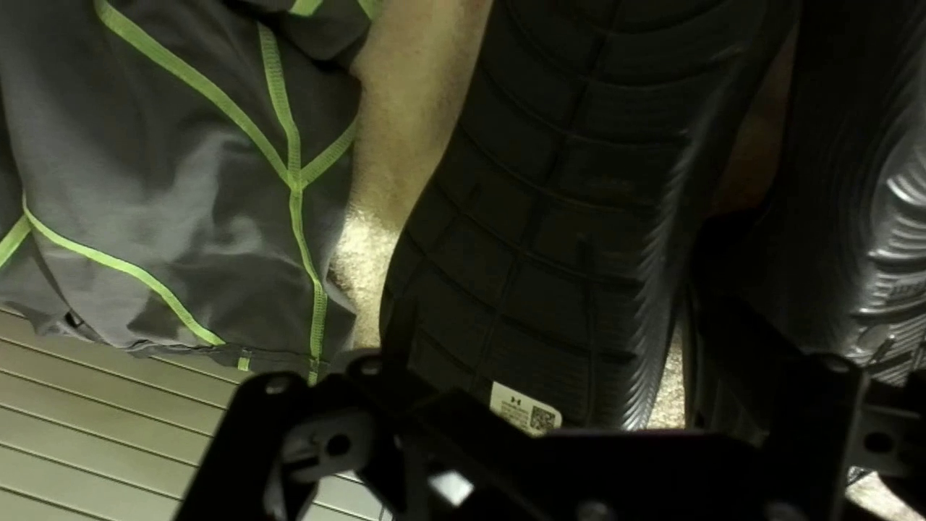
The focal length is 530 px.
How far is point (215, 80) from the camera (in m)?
0.210
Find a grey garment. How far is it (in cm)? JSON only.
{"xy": [159, 196], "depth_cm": 22.9}
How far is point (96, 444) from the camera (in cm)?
108.0
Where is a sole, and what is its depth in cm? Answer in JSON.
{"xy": [548, 239], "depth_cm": 16.7}
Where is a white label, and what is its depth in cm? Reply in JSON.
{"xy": [522, 411], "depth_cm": 18.2}
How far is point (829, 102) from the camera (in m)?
0.129
